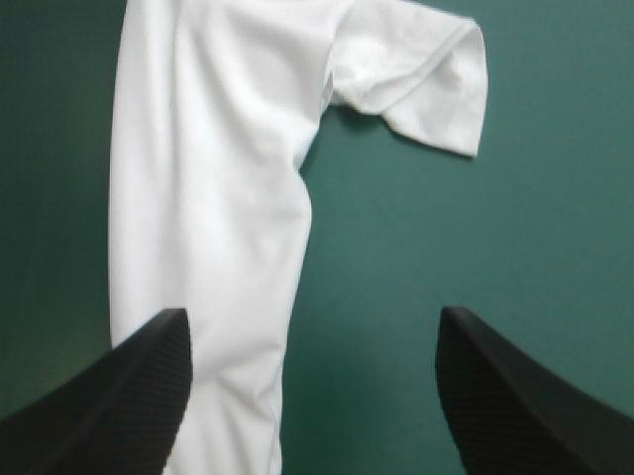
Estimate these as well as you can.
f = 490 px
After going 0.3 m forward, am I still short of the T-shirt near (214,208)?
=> No.
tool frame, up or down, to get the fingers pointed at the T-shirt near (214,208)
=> Down.
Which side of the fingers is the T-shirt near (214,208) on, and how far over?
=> Left: 2 in.
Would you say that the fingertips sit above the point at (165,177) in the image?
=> No.
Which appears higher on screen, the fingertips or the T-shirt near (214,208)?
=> The T-shirt near (214,208).
